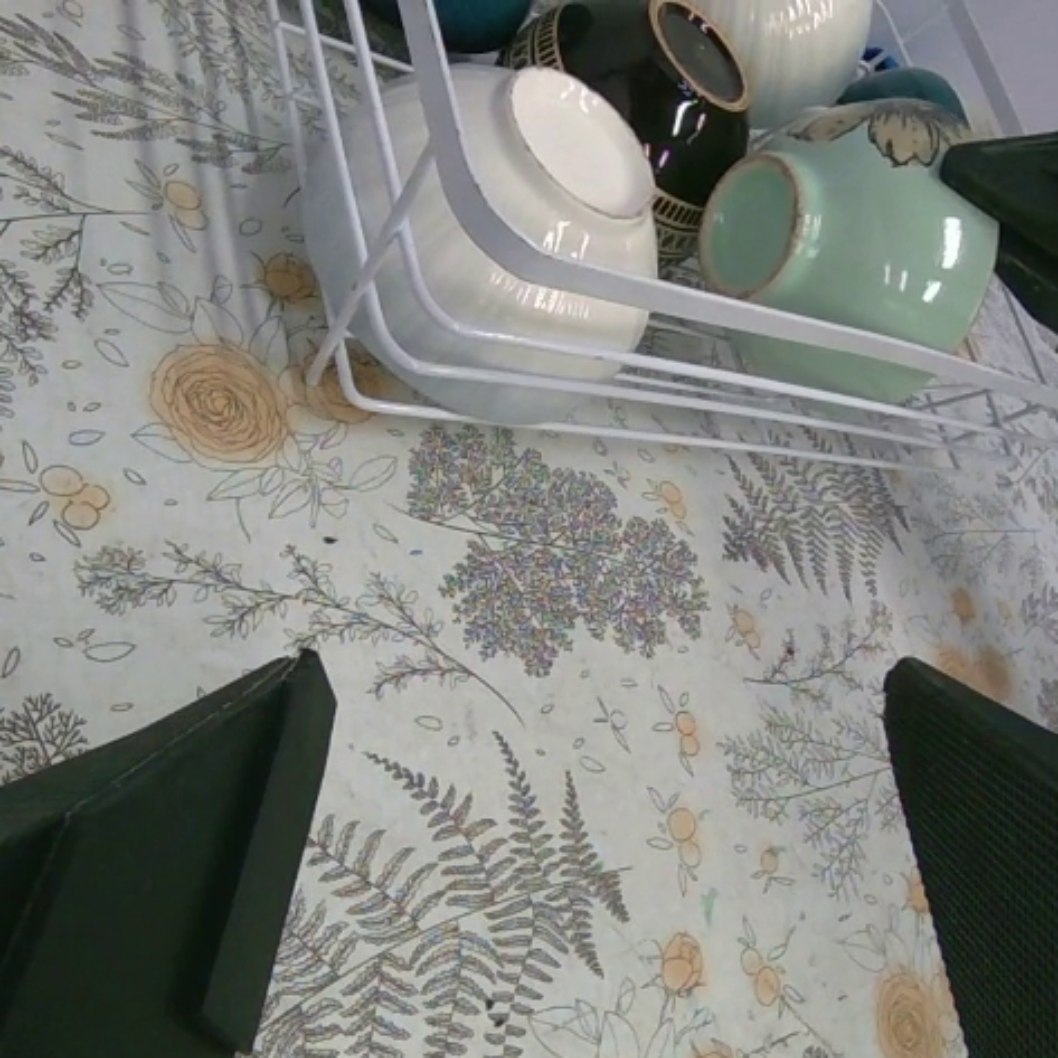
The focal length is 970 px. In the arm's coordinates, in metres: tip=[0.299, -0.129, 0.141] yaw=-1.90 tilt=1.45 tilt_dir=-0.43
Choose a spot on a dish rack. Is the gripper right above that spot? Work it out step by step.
Dish rack: at (683, 401)
Where the gripper would land: (268, 835)
Gap right in the image ~ 0.132 m
Gap up in the image ~ 0.197 m
Image right, in the arm's axes = (cos(yaw), sin(yaw)) = (cos(-1.90), sin(-1.90)) = (-0.323, -0.946)
Image up, in the arm's axes = (-sin(yaw), cos(yaw)) = (0.946, -0.323)
Move = gap right * image right + gap up * image up = 0.132 * (-0.323, -0.946) + 0.197 * (0.946, -0.323) = (0.144, -0.189) m
Target = tip + move = (0.299, -0.129) + (0.144, -0.189) = (0.443, -0.318) m
Distance to move = sqrt(0.144**2 + (-0.189)**2) = 0.238 m
Lined up (within 0.02 m)? 0.238 >= 0.02, so no
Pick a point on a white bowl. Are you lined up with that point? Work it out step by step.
White bowl: at (558, 162)
Where the gripper would land: (268, 835)
Gap right in the image ~ 0.012 m
Gap up in the image ~ 0.170 m
Image right, in the arm's axes = (cos(yaw), sin(yaw)) = (cos(-1.90), sin(-1.90)) = (-0.323, -0.946)
Image up, in the arm's axes = (-sin(yaw), cos(yaw)) = (0.946, -0.323)
Move = gap right * image right + gap up * image up = 0.012 * (-0.323, -0.946) + 0.170 * (0.946, -0.323) = (0.157, -0.066) m
Target = tip + move = (0.299, -0.129) + (0.157, -0.066) = (0.456, -0.195) m
Distance to move = sqrt(0.157**2 + (-0.066)**2) = 0.170 m
Lined up (within 0.02 m)? 0.170 >= 0.02, so no
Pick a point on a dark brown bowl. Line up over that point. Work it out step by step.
Dark brown bowl: at (645, 54)
Where the gripper would land: (268, 835)
Gap right in the image ~ 0.051 m
Gap up in the image ~ 0.269 m
Image right, in the arm's axes = (cos(yaw), sin(yaw)) = (cos(-1.90), sin(-1.90)) = (-0.323, -0.946)
Image up, in the arm's axes = (-sin(yaw), cos(yaw)) = (0.946, -0.323)
Move = gap right * image right + gap up * image up = 0.051 * (-0.323, -0.946) + 0.269 * (0.946, -0.323) = (0.238, -0.135) m
Target = tip + move = (0.299, -0.129) + (0.238, -0.135) = (0.537, -0.264) m
Distance to move = sqrt(0.238**2 + (-0.135)**2) = 0.274 m
Lined up already (within 0.02 m)? 0.274 >= 0.02, so no
